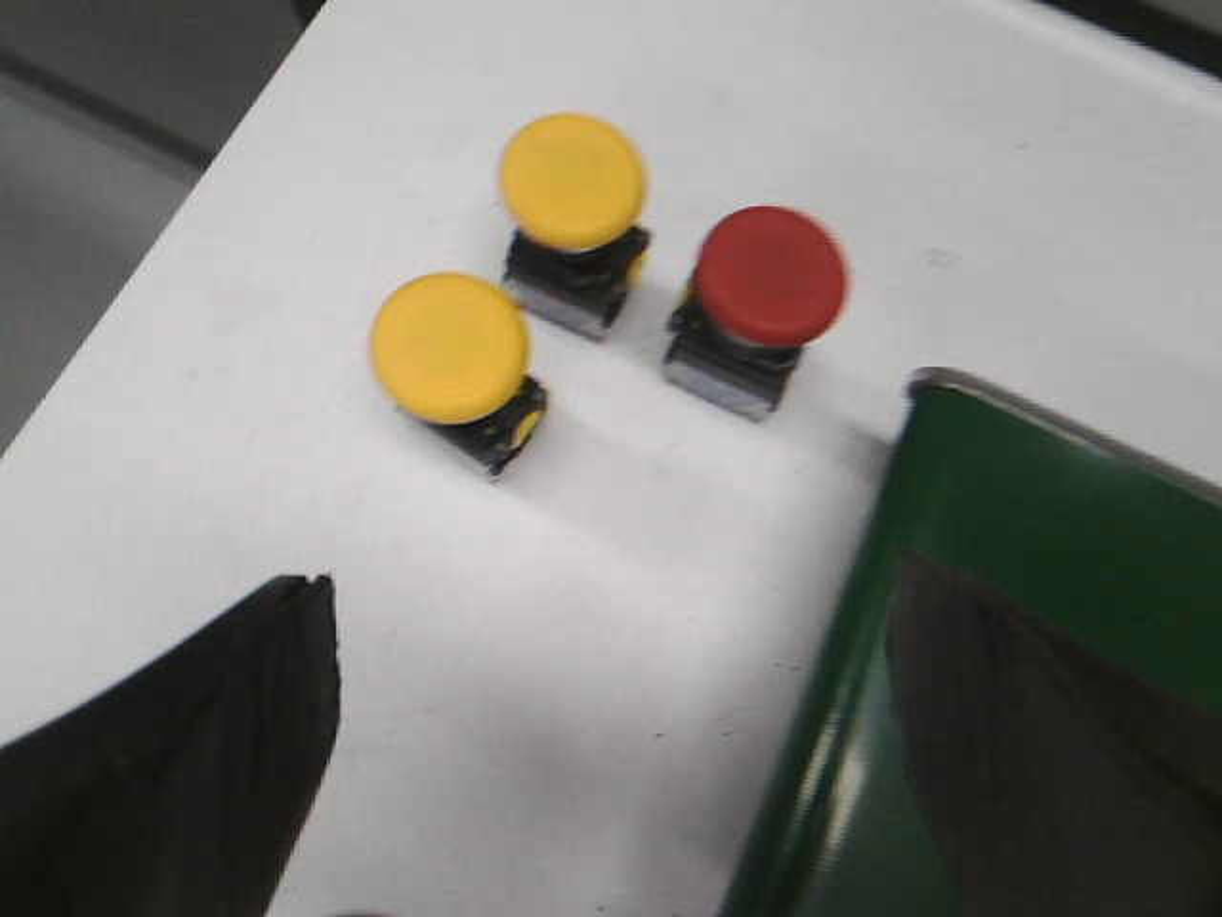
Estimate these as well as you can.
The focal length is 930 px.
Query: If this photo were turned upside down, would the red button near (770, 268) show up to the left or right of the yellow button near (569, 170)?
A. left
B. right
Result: A
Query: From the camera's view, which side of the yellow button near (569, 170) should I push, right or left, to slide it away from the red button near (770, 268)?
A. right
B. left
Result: A
